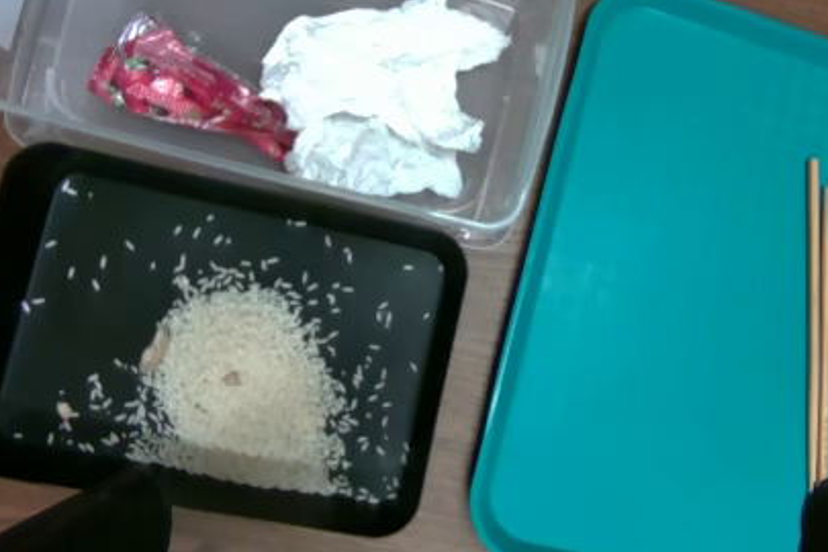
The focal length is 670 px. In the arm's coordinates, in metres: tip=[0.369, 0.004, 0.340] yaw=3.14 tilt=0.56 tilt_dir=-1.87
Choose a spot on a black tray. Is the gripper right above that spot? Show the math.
Black tray: at (29, 350)
Where the gripper would land: (389, 362)
Offset right in the picture ≈ -0.217 m
Offset up in the picture ≈ 0.007 m
Picture right, in the arm's axes = (cos(yaw), sin(yaw)) = (cos(3.14), sin(3.14)) = (-1.000, 0.002)
Picture up, in the arm's axes = (-sin(yaw), cos(yaw)) = (-0.002, -1.000)
Move = offset right × picture right + offset up × picture up = -0.217 × (-1.000, 0.002) + 0.007 × (-0.002, -1.000) = (0.217, -0.007) m
Goal = tip + move = (0.369, 0.004) + (0.217, -0.007) = (0.586, -0.003) m
Length of the move = √(0.217² + (-0.007)²) = 0.217 m
Lined up (within 0.02 m)? 0.217 ≥ 0.02, so no
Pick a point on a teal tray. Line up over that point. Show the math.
Teal tray: at (638, 479)
Where the gripper would land: (389, 362)
Offset right in the picture ≈ 0.172 m
Offset up in the picture ≈ -0.082 m
Picture right, in the arm's axes = (cos(yaw), sin(yaw)) = (cos(3.14), sin(3.14)) = (-1.000, 0.002)
Picture up, in the arm's axes = (-sin(yaw), cos(yaw)) = (-0.002, -1.000)
Move = offset right × picture right + offset up × picture up = 0.172 × (-1.000, 0.002) + (-0.082) × (-0.002, -1.000) = (-0.172, 0.082) m
Goal = tip + move = (0.369, 0.004) + (-0.172, 0.082) = (0.197, 0.086) m
Length of the move = √((-0.172)² + 0.082²) = 0.191 m
Lined up to begin with (within 0.02 m)? 0.191 ≥ 0.02, so no
